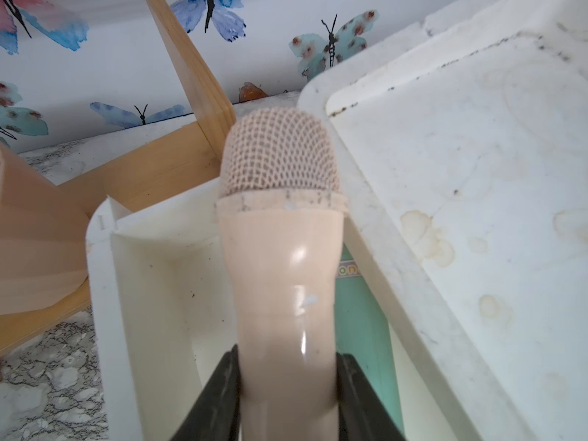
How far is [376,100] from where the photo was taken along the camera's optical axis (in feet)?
0.44

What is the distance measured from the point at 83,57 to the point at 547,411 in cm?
51.2

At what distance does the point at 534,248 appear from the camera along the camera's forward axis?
4.22 inches

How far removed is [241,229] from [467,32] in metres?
0.15

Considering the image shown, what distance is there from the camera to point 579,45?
0.457 ft

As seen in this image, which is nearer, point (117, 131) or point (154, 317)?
point (154, 317)

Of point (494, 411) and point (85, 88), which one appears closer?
point (494, 411)

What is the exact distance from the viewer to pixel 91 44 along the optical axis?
1.026 feet

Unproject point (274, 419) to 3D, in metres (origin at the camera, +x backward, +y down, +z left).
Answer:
(-0.072, 0.055, 0.006)

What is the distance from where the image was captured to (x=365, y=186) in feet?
0.36

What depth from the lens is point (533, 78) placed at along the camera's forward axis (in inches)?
5.45

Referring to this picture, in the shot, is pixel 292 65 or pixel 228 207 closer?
pixel 228 207

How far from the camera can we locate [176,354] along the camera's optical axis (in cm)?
14.7

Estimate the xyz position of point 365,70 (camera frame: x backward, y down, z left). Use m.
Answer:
(-0.124, -0.069, -0.035)

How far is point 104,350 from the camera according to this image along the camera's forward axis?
108 mm

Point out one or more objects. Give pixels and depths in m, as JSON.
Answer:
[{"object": "beige microphone", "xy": [281, 247], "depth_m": 0.072}, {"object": "pulled-out white drawer", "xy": [143, 290], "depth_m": 0.138}]

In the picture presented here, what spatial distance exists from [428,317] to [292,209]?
0.213 ft

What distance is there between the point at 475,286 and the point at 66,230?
30.1 centimetres
